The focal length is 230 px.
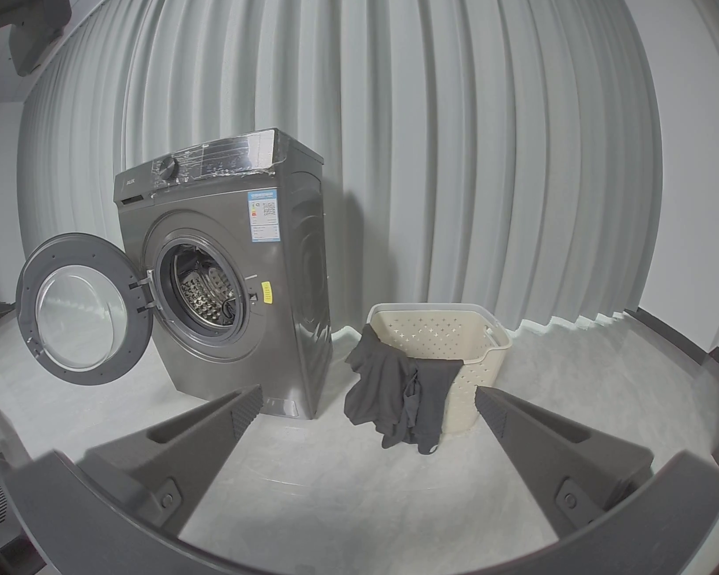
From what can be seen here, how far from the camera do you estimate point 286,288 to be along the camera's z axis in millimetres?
522

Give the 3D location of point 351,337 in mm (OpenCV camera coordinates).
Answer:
(-41, 265, 1206)

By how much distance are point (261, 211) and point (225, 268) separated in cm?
18.0

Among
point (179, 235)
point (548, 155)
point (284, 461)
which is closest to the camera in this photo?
point (179, 235)

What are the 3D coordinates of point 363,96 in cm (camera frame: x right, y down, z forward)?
(1.5, -79.1, 76.1)

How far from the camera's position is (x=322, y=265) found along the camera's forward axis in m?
0.834

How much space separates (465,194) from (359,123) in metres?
0.547

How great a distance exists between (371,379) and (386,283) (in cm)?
67.0

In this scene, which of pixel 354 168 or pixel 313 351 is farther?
pixel 354 168

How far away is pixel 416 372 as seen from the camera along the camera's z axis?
0.518 meters

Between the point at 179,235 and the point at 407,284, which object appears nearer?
the point at 179,235

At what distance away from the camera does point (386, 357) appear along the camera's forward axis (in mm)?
512

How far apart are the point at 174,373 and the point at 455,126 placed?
1.526m

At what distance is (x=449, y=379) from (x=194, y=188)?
770 millimetres

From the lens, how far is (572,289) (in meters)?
1.049

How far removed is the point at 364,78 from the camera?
28.62 inches

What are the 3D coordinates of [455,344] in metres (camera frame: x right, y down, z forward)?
(0.347, 0.211, 0.784)

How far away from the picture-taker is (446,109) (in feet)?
2.557

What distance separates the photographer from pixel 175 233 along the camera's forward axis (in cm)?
50.3

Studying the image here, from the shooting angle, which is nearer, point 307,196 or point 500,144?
point 307,196

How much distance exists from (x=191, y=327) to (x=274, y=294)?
369mm

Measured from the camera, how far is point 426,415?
0.535 meters

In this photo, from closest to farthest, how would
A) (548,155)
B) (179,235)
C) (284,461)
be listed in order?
(179,235) < (284,461) < (548,155)
